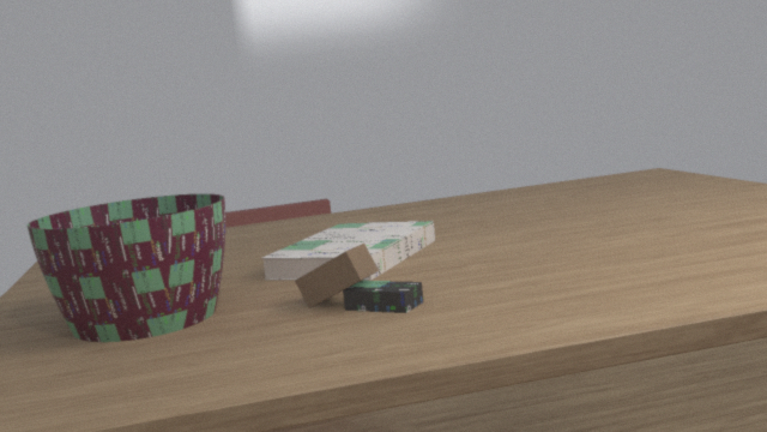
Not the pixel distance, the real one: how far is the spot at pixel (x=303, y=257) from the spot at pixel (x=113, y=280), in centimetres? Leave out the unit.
29.3
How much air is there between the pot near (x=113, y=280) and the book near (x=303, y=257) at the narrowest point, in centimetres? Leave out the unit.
9.7
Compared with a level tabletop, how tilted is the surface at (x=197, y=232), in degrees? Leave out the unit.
83
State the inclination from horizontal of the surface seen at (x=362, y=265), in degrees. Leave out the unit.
65
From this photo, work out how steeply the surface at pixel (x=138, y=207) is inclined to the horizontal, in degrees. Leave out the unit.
86
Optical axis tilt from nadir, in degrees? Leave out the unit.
81
